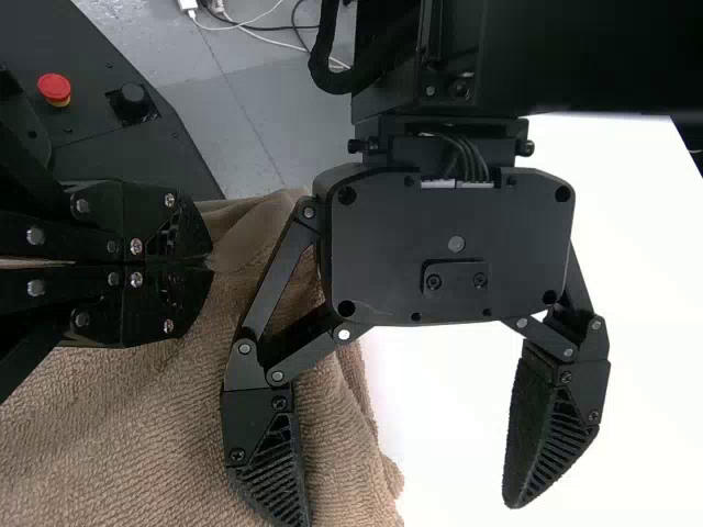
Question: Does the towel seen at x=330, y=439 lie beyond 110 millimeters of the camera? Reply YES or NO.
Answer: YES

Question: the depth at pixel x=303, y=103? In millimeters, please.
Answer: 1249

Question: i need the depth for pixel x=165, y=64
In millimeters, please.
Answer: 1104

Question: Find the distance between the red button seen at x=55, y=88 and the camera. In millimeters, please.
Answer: 627

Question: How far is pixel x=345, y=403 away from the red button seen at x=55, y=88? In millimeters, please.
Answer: 695

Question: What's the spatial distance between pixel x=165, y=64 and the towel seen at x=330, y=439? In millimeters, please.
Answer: 1194

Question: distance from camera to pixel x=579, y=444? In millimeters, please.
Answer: 179

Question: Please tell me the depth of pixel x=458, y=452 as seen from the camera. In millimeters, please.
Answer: 297

